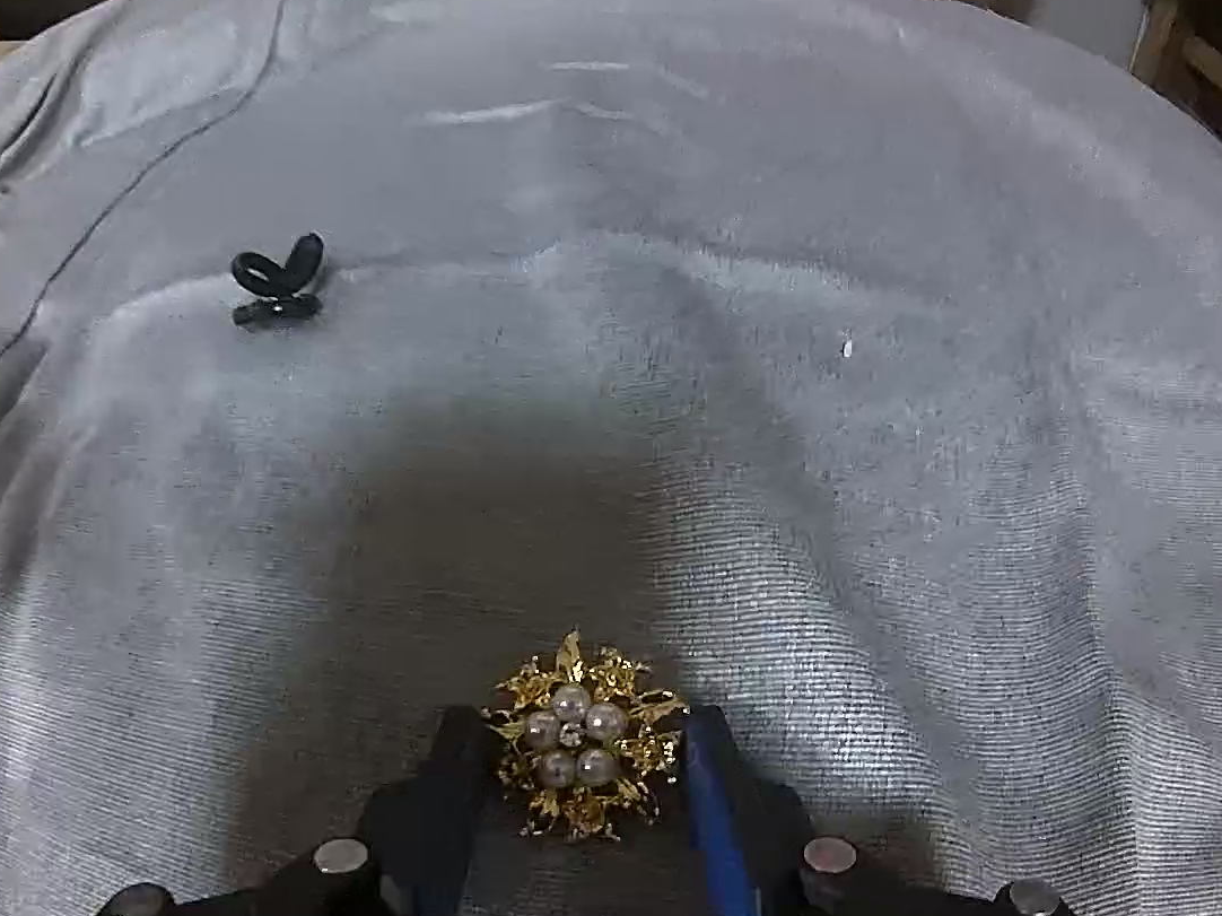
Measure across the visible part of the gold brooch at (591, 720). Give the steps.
True span ≈ 3.6 cm
Opposite edges: (537, 833), (623, 656)
Span in pixels = sqrt((623 - 537)^2 + (833 - 656)^2) = 197 px
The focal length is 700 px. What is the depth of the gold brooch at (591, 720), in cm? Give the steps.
Depth = focal length * true span / span in pixels = 700 * 3.6 / 197 = 12.8 cm
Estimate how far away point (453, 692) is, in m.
0.132
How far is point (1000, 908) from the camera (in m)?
0.065
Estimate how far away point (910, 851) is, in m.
0.105
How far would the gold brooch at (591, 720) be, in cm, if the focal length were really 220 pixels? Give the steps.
Depth = focal length * true span / span in pixels = 220 * 3.6 / 197 = 4.0 cm
